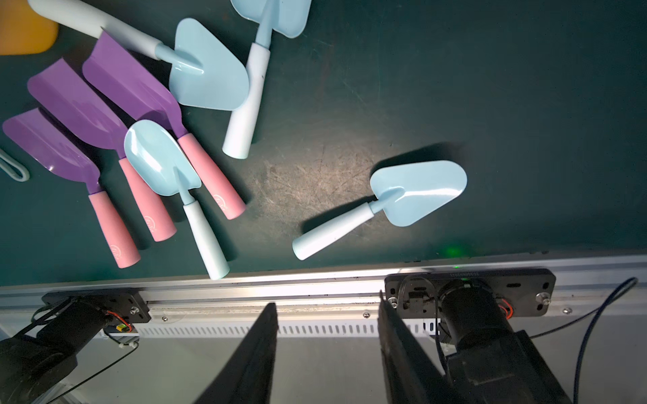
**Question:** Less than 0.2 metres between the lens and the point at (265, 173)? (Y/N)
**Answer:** N

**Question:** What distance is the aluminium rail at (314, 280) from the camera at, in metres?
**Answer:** I'd say 0.327 metres.

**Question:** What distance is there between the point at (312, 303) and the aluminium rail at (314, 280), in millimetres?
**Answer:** ~43 millimetres

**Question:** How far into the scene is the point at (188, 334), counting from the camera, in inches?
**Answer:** Its depth is about 16.2 inches.

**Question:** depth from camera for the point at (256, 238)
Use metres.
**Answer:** Roughly 0.309 metres.

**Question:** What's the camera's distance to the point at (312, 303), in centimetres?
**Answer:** I'd say 34.6 centimetres.

